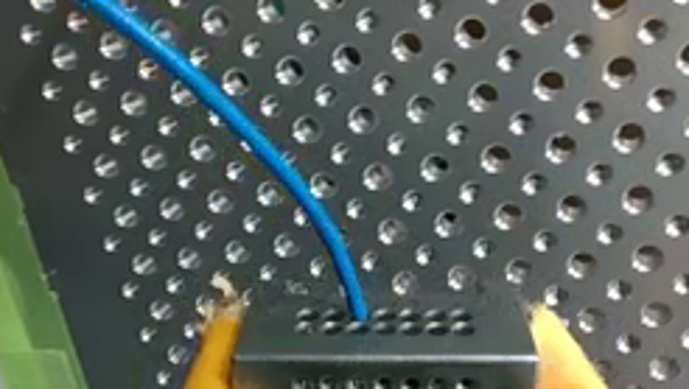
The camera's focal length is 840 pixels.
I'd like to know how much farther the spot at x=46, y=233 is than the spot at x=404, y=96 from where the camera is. 6.5 centimetres
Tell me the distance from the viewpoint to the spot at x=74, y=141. 31.3 centimetres
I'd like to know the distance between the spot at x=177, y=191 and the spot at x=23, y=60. 7.0 centimetres
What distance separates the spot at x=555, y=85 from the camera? 25.5 centimetres
